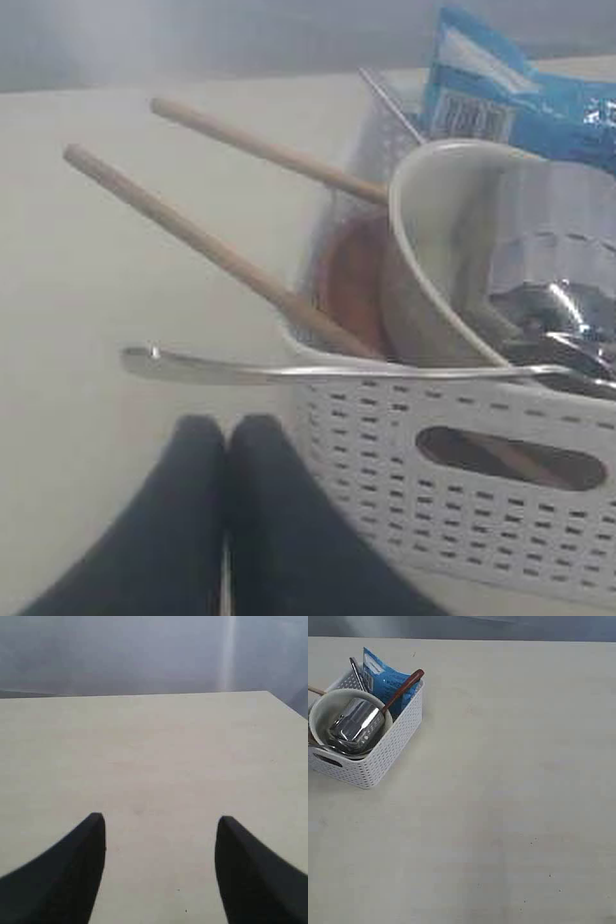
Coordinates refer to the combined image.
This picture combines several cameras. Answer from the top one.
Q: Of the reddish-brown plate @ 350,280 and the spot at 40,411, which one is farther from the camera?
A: spot at 40,411
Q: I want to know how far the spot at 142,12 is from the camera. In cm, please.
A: 90.6
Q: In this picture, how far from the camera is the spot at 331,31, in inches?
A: 38.2
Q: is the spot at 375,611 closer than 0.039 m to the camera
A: No
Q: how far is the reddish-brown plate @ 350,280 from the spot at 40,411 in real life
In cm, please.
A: 15.2
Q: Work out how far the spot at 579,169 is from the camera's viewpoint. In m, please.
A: 0.340
